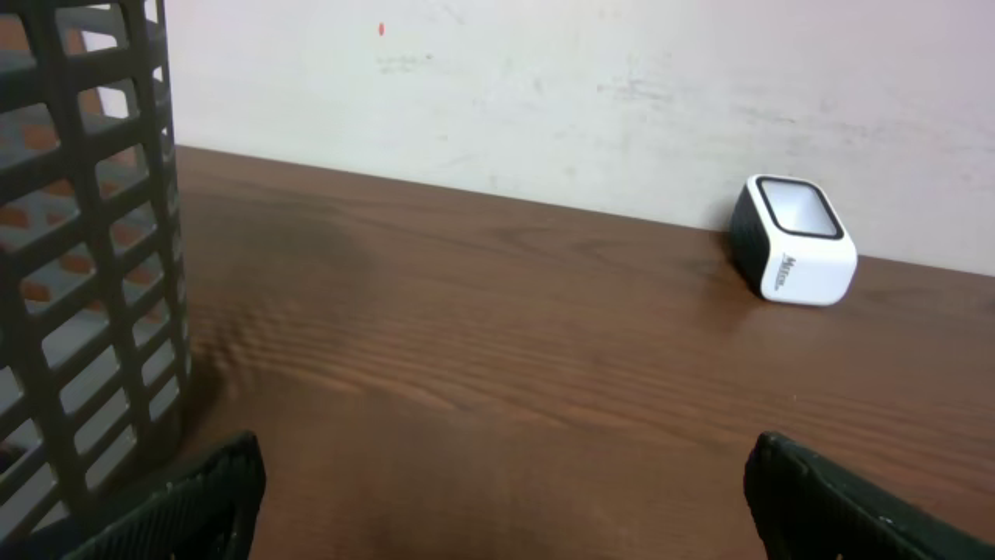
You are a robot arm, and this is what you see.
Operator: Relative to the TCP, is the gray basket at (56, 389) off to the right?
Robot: No.
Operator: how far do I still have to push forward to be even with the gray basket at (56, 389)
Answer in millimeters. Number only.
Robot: 58
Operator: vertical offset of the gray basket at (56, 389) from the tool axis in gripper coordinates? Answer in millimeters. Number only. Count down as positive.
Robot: 31
